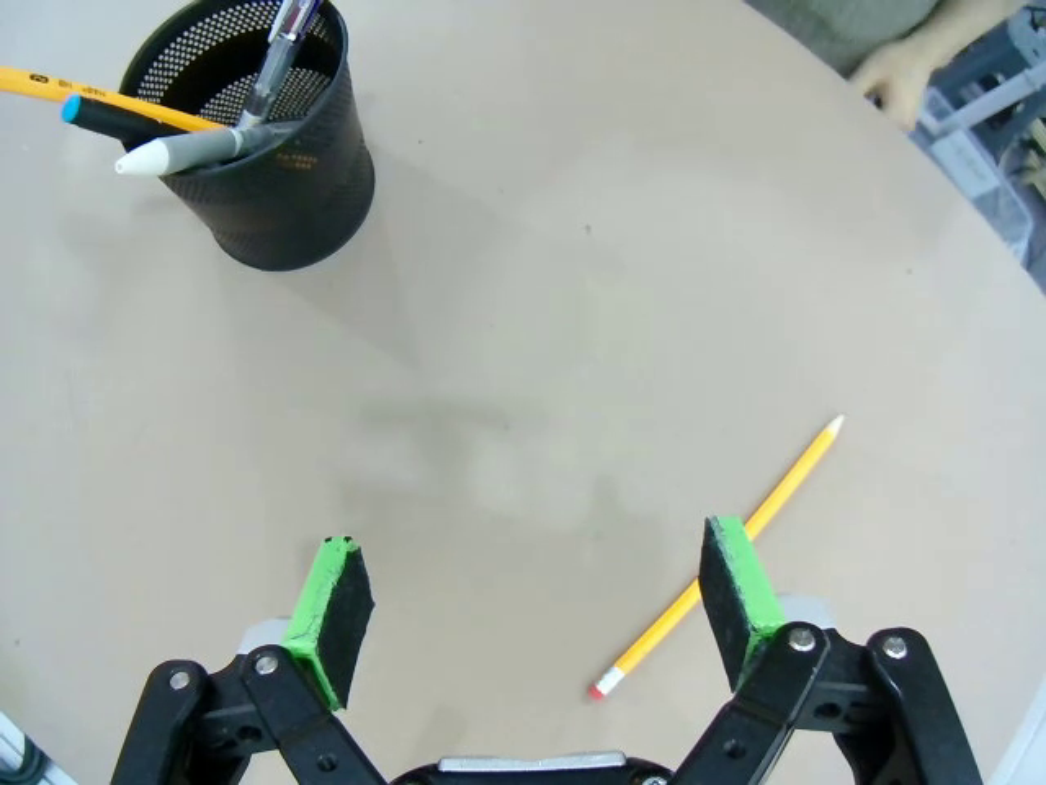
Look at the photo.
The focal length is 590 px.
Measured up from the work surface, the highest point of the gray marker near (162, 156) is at 4.5 inches.
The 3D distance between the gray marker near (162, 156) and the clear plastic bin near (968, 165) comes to 70.7 inches.
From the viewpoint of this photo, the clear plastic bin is 47.5 inches away.
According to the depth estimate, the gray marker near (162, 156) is 5.1 inches from the camera.
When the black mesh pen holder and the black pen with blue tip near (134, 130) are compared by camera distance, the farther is the black mesh pen holder.
